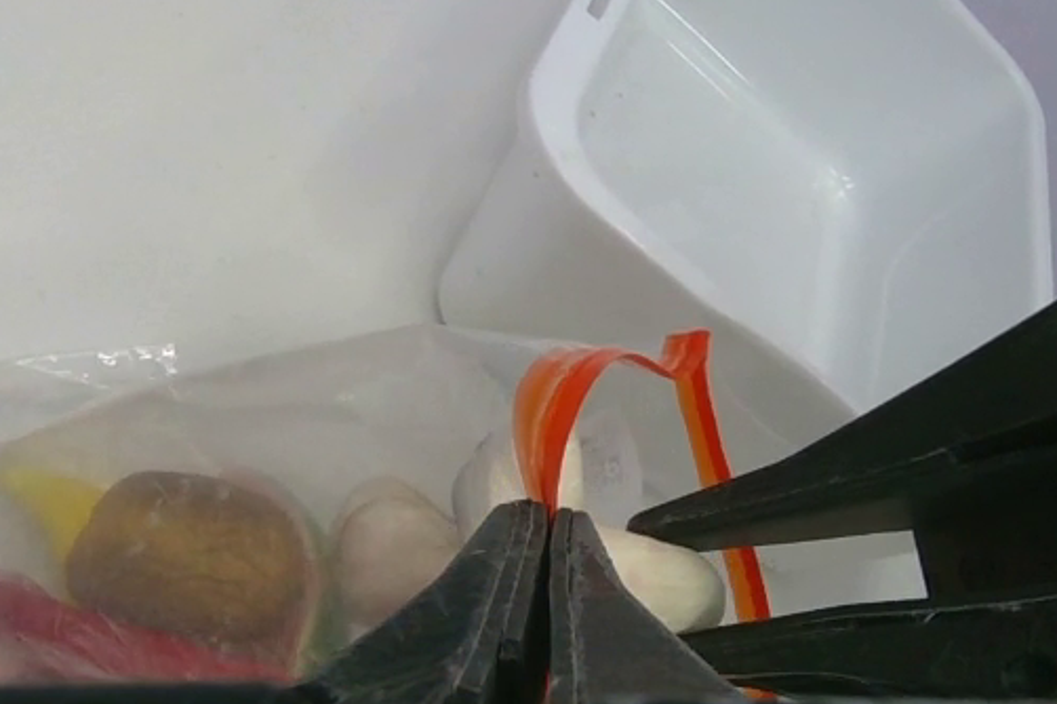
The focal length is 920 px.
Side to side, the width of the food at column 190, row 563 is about 5.4 cm.
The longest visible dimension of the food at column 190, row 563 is 7.8 cm.
